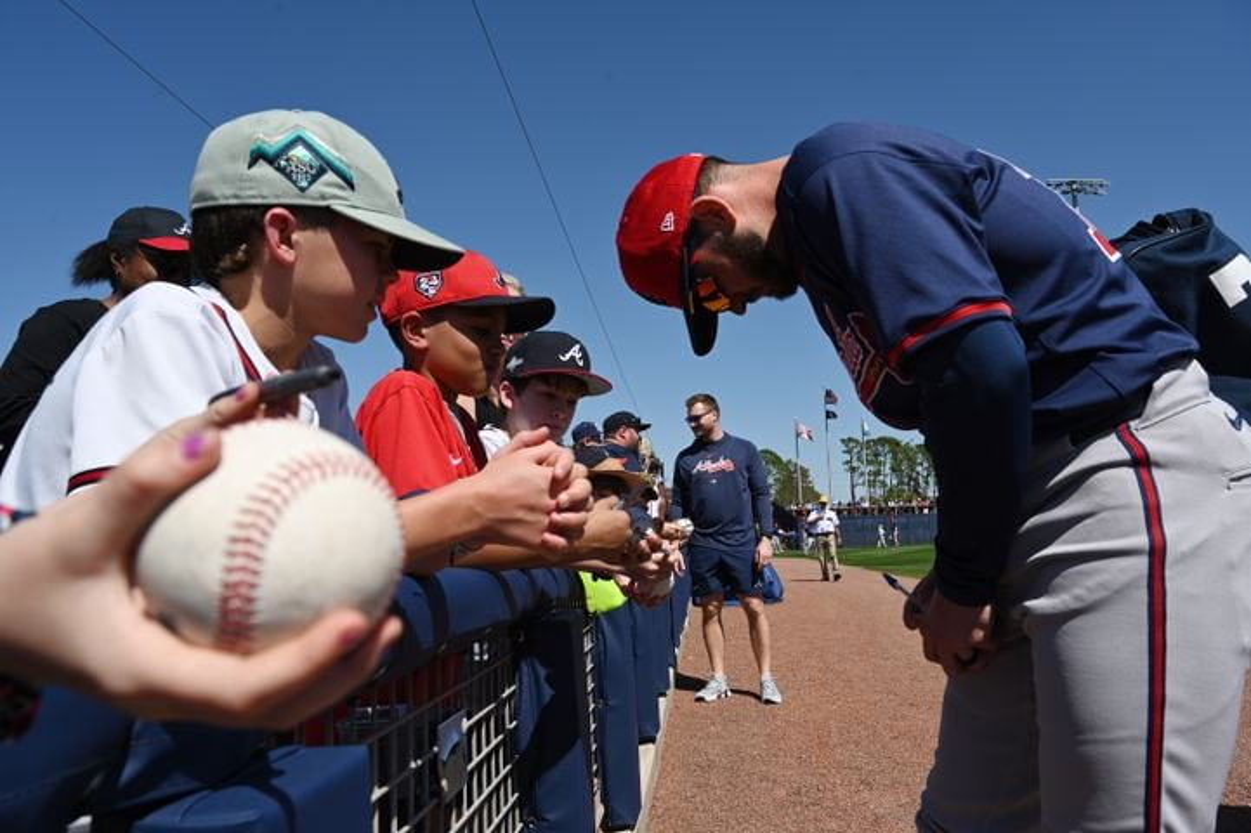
> What is the true length of the gray baseball cap at (313, 176), not its size in pixels?
It's 0.30 meters long.
> Is the gray baseball cap at (313, 176) farther from the camera than the navy cap with a logo at (552, 360), or is it the other way around?
The farther one is the navy cap with a logo.
> what's the real distance the navy blue jersey at (962, 269) to the red baseball cap at (665, 243)
Best guess: 0.44 meters.
> How far is the red baseball cap at (665, 243) from me, looking through this camera?
It's 1.59 meters away.
> Let me know the depth of the navy blue jersey at (962, 269).
The depth is 1.28 meters.
